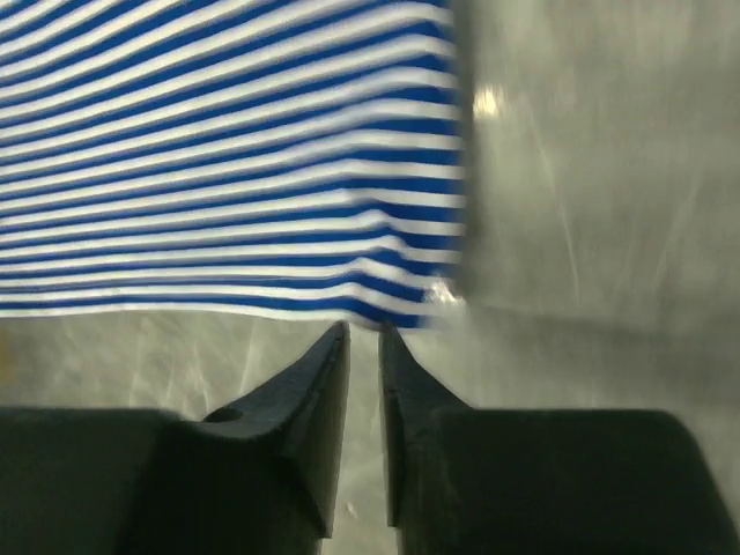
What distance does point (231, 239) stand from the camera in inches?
8.96

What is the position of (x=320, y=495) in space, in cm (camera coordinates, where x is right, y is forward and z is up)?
(-1.1, 8.6, -4.2)

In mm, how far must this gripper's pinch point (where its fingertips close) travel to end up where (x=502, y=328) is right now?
60

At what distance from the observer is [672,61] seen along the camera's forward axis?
0.437 feet

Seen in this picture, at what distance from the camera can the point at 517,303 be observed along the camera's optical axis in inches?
6.75

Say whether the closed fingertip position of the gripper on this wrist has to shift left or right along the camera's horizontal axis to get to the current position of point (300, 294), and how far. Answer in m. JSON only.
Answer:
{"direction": "left", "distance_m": 0.032}

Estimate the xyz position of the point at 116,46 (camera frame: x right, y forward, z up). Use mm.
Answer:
(-139, 236, 120)

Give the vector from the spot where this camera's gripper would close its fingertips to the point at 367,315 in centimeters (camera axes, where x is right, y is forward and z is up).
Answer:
(0.0, 4.6, 0.1)

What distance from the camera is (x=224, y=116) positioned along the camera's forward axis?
8.32 inches

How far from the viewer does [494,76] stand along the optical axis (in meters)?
0.16

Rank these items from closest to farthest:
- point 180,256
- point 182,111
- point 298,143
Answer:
point 298,143, point 182,111, point 180,256

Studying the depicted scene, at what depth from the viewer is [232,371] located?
10.03 inches

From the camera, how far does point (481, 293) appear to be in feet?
0.58

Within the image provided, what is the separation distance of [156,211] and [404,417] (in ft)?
0.75

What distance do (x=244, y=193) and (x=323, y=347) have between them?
124 mm

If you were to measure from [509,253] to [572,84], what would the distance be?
0.06 meters

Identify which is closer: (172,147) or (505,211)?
(505,211)

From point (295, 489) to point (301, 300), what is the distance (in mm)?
152

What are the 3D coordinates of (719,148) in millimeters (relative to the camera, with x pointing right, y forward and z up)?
(101, 133, 37)

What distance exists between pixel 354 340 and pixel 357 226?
0.06 metres

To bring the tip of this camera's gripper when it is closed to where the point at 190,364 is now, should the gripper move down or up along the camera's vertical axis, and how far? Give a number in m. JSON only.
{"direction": "down", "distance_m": 0.035}

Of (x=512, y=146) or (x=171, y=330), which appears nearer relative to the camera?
(x=512, y=146)

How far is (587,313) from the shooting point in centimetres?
16.1

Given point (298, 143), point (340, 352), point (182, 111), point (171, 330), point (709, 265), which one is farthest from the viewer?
point (171, 330)

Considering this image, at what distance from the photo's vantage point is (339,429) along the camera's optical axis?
0.391ft

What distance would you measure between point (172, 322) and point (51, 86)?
159mm

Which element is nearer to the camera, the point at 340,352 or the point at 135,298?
the point at 340,352
